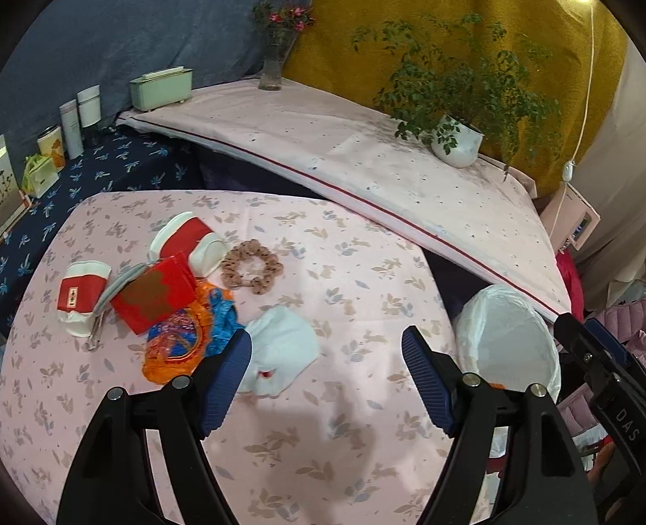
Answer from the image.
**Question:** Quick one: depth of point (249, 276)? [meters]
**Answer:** ~0.302 meters

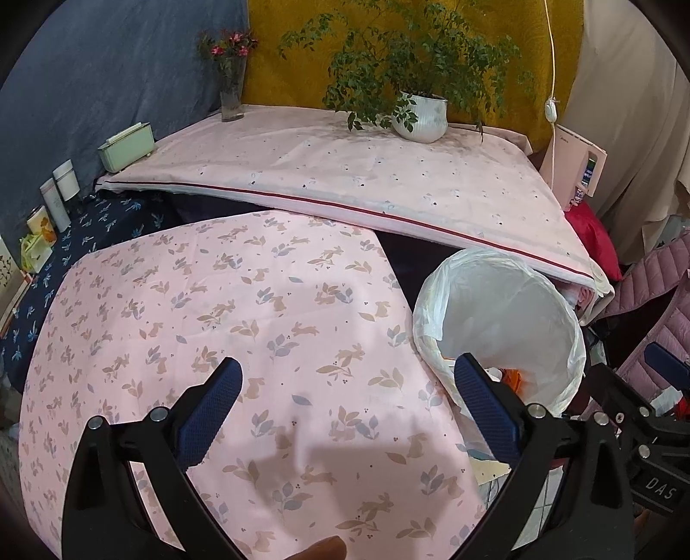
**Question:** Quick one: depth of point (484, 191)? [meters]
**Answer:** ~0.468 meters

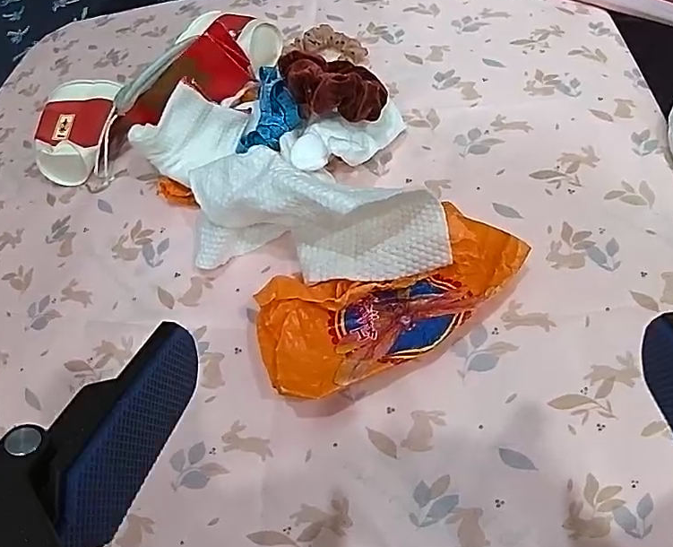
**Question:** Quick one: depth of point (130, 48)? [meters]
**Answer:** ~0.520 meters

